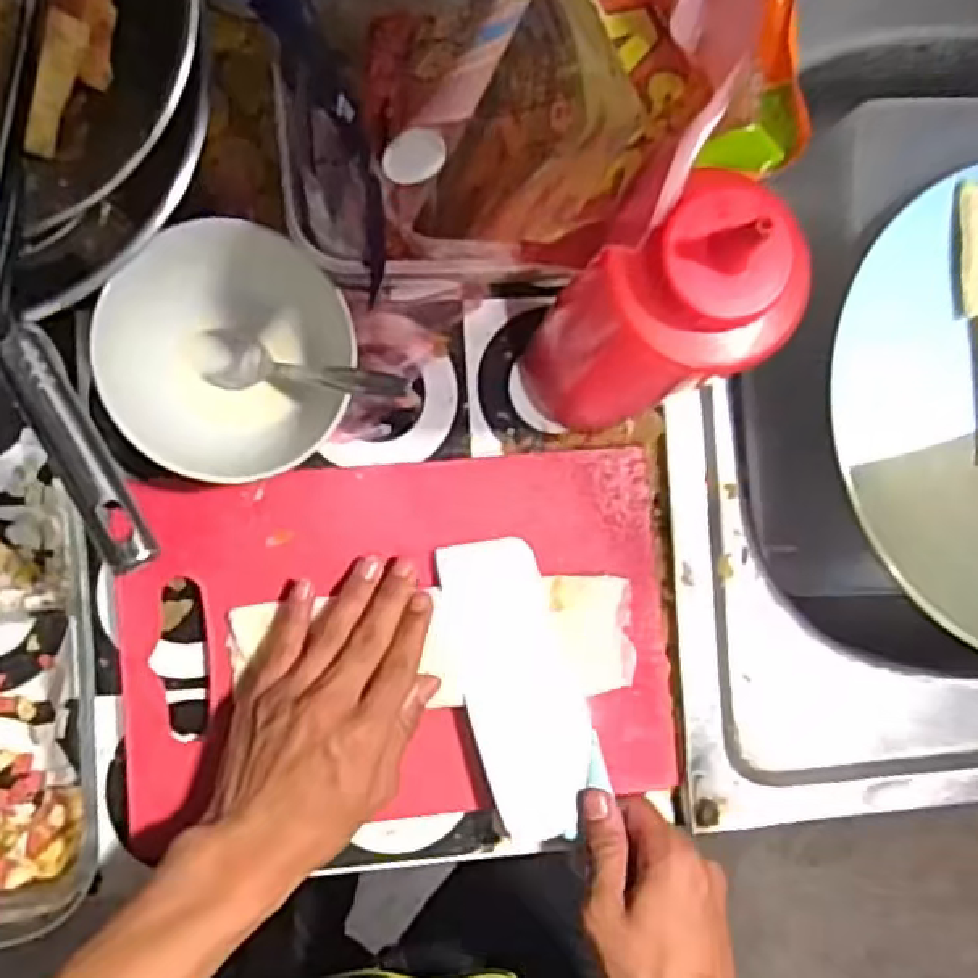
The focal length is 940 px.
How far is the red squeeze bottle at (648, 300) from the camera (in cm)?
40.1
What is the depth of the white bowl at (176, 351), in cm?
46.1
